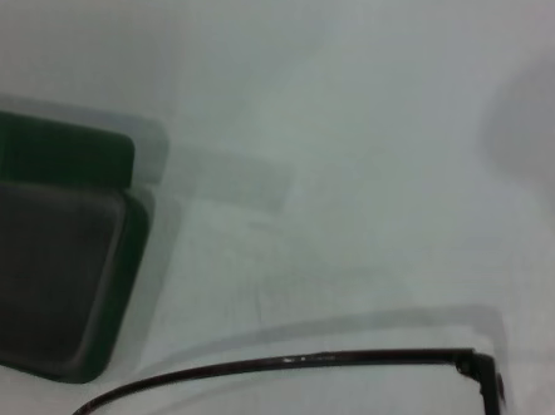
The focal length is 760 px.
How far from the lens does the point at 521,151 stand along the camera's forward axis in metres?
0.253

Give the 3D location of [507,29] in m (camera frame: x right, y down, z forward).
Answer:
(0.079, -0.061, 0.268)

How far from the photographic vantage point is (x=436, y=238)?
0.828 ft

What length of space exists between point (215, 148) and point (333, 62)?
53 millimetres

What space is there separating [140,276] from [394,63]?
0.120m

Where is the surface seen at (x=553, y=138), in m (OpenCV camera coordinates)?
(0.090, -0.023, 0.254)

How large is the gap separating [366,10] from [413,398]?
13.9 centimetres

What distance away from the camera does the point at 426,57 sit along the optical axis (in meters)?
0.271

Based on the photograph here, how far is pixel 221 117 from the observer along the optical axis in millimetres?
286

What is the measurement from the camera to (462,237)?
250 millimetres

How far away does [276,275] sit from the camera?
0.863 ft

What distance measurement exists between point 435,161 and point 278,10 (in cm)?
8.5

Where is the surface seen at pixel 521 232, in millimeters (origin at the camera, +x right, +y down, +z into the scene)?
(79, 8, 248)

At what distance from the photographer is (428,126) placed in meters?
0.264

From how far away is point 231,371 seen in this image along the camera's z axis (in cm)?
26.0

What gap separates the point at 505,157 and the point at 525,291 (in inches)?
1.77

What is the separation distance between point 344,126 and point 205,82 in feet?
0.191

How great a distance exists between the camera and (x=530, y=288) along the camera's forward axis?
9.53 inches
